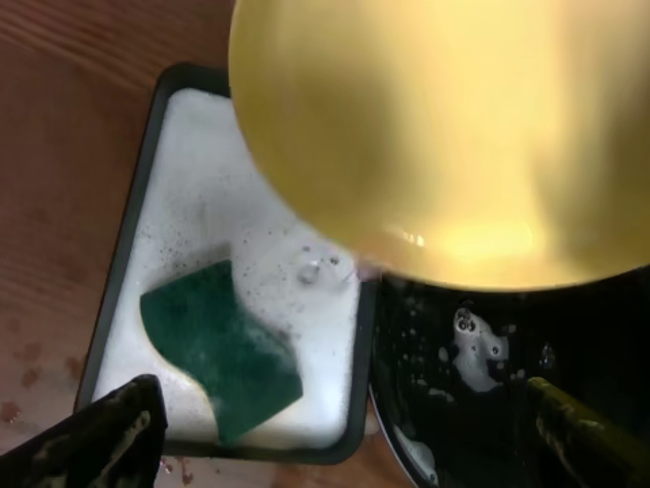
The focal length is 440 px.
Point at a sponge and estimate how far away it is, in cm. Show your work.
Pixel: (224, 354)
Edge pixels: (177, 279), (271, 415)
Apparent size = √((271 − 177)² + (415 − 279)²) = 165 px
True size ≈ 11.3 cm
Depth = focal length × true size / apparent size = 440 × 11.3 / 165 = 30.1 cm
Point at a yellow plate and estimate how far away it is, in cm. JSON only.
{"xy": [501, 124], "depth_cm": 17.0}
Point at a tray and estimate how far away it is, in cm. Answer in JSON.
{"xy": [123, 258], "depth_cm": 30.8}
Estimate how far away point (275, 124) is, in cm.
17.5
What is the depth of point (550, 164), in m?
0.172
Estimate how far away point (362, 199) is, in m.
0.193
